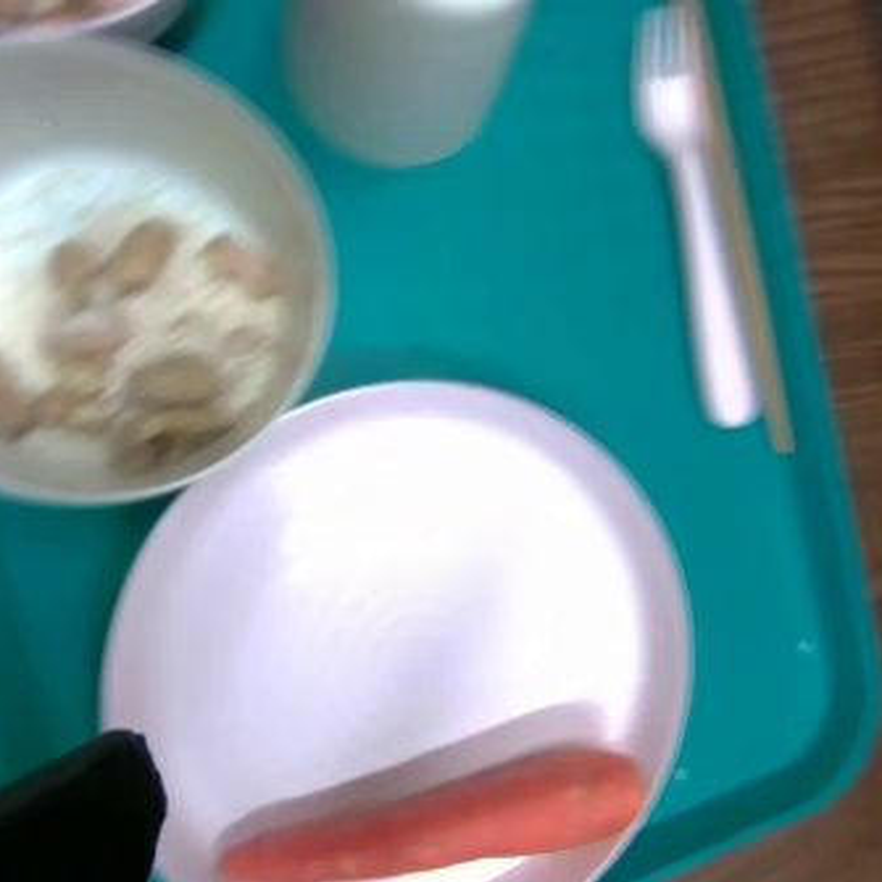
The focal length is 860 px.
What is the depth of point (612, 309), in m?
0.32
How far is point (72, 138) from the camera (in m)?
0.24
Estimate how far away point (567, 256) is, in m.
0.32
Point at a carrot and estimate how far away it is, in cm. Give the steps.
Position in the image: (556, 801)
Opposite edges: (239, 879), (640, 779)
Size in the image = √((640 − 239)² + (879 − 779)²) = 413 px
Physical size ≈ 13.1 cm
Distance from the camera = focal length × physical size / size in the image = 860 × 13.1 / 413 = 27.3 cm
